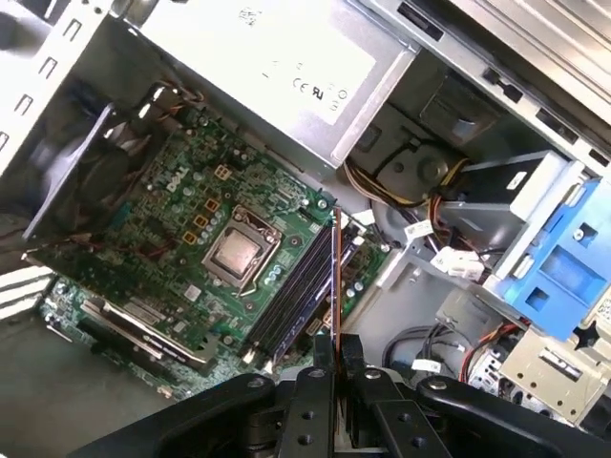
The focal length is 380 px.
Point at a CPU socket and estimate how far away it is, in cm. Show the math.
Pixel: (246, 242)
Edges: (222, 279), (261, 219)
Size in the image = sqrt((261 - 222)**2 + (279 - 219)**2) = 72 px
Real size ~ 6.7 cm
Depth = focal length * real size / size in the image = 380 * 6.7 / 72 = 35.4 cm
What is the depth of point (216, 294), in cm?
35.7
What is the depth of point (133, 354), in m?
0.352
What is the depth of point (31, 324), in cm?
34.4
